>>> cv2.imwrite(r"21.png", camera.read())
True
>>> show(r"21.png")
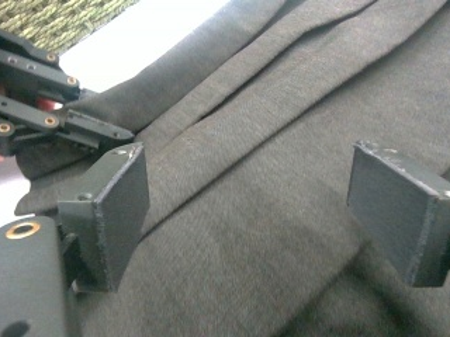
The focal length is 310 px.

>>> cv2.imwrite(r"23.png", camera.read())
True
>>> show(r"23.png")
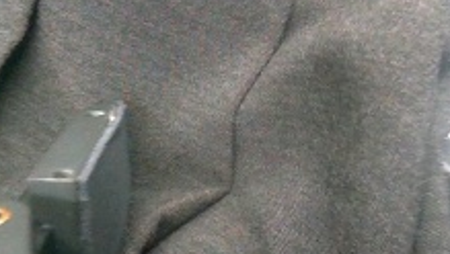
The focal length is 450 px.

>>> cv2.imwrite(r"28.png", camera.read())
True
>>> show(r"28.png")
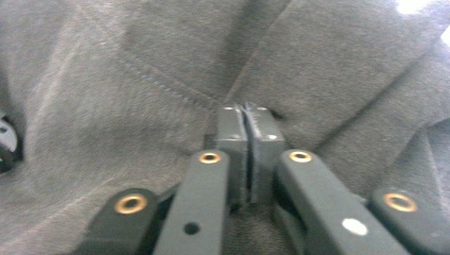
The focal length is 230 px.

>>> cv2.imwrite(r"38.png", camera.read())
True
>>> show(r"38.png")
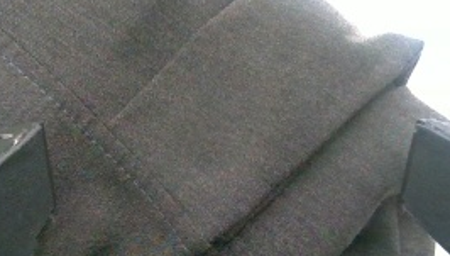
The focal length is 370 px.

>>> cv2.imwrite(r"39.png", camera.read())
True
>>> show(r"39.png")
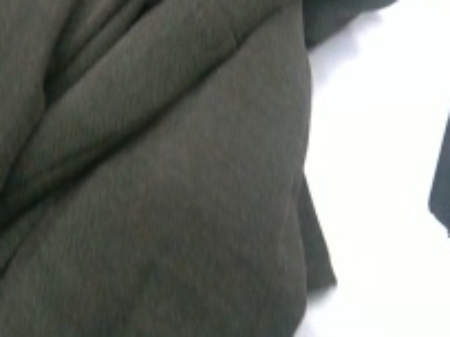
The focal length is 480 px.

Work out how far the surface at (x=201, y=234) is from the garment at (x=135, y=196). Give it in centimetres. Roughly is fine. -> 2 centimetres
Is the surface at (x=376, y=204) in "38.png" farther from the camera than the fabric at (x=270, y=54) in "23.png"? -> No
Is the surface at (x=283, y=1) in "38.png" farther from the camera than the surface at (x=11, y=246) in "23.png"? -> Yes
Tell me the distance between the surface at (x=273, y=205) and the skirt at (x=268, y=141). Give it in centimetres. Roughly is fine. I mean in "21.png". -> 3 centimetres
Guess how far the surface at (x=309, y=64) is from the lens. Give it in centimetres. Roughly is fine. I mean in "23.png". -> 10 centimetres
